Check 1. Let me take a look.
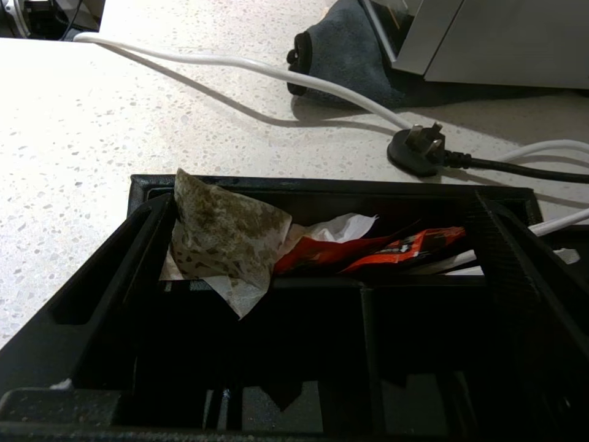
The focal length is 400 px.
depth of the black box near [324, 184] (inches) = 5.7
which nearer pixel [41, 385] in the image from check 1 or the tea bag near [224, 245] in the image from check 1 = pixel [41, 385] in the image from check 1
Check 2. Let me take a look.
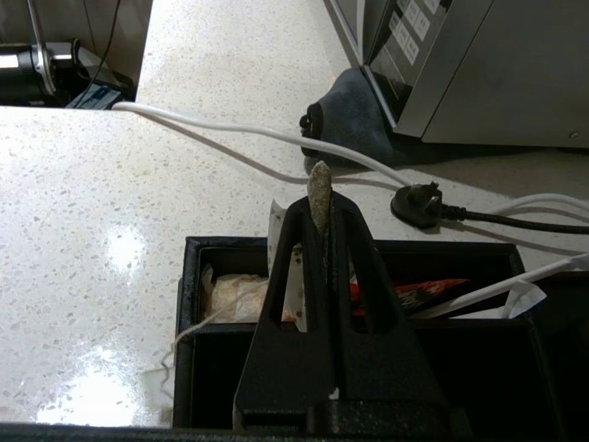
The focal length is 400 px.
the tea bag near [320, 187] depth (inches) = 4.6
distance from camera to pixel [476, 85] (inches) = 12.0
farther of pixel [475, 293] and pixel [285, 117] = pixel [285, 117]
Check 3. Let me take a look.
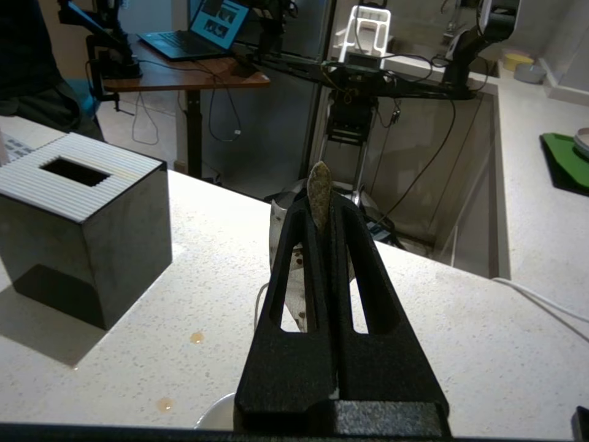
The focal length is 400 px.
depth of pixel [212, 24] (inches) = 60.4
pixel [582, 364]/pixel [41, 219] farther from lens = pixel [582, 364]
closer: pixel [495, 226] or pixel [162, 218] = pixel [162, 218]
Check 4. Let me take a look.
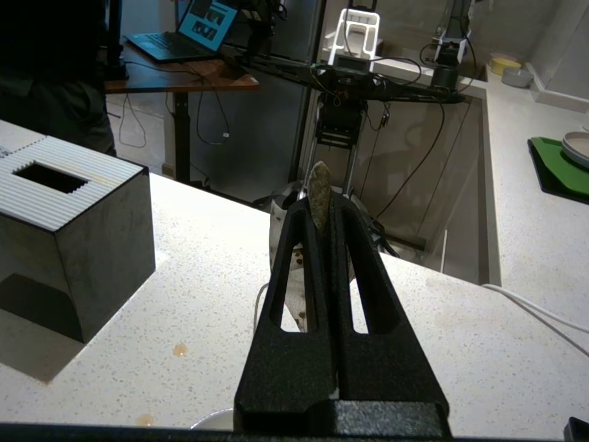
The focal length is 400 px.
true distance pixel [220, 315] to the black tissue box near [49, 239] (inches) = 8.1
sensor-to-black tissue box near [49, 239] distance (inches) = 13.2
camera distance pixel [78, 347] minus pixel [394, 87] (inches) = -33.5
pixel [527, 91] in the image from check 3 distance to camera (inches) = 53.9
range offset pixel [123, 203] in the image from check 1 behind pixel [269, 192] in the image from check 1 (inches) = 3.6
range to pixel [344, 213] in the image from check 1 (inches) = 5.8
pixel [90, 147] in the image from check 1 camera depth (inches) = 9.8
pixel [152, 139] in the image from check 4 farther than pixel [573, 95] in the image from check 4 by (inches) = 24.8
